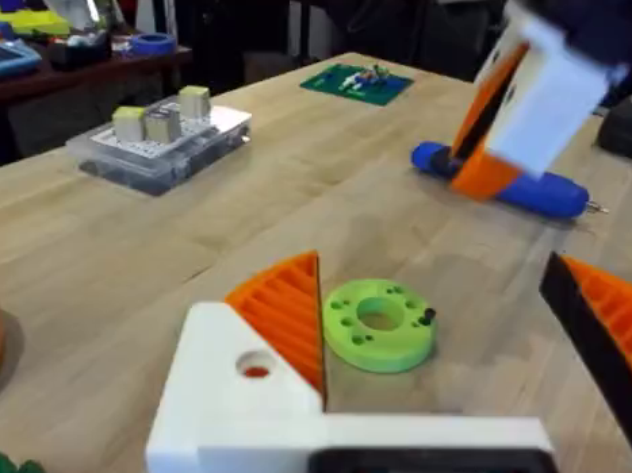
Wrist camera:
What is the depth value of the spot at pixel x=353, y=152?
About 67.3 cm.
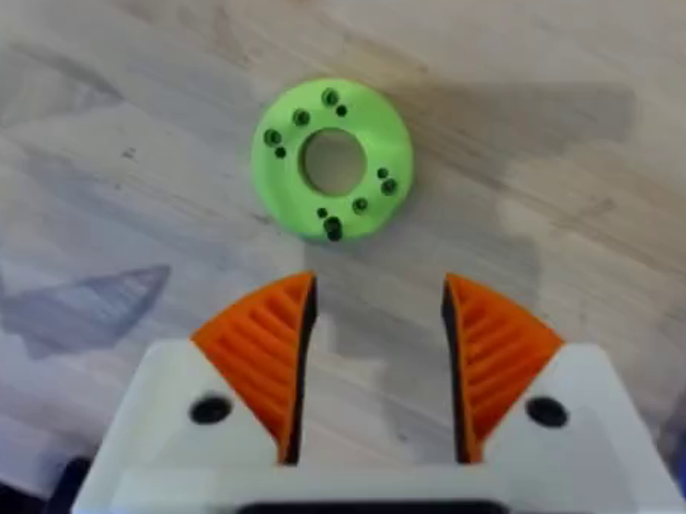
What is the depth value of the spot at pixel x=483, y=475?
About 9.5 cm.
